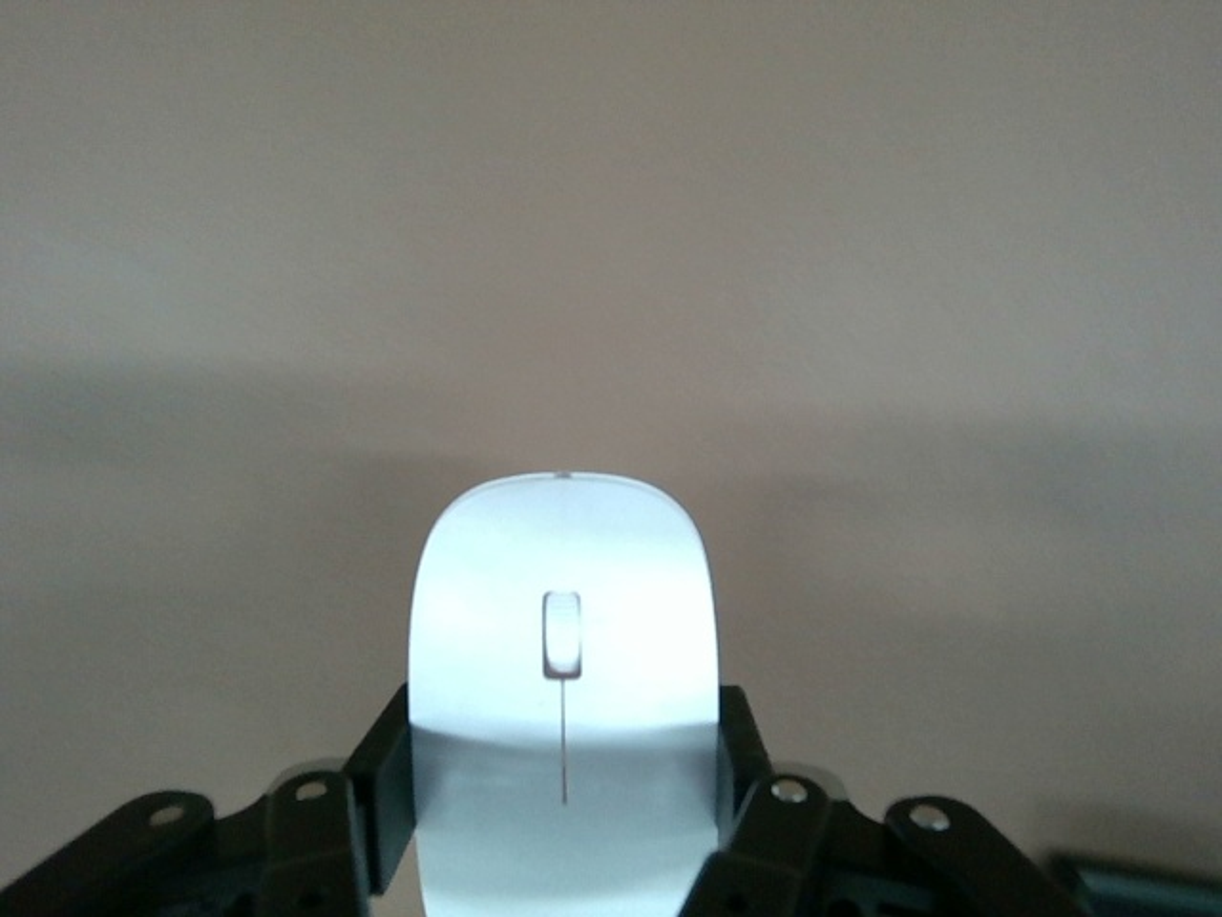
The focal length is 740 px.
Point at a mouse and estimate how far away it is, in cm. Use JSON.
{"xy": [562, 631], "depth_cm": 13.5}
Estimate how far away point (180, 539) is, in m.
0.239
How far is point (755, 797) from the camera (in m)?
0.113
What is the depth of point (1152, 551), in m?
0.250
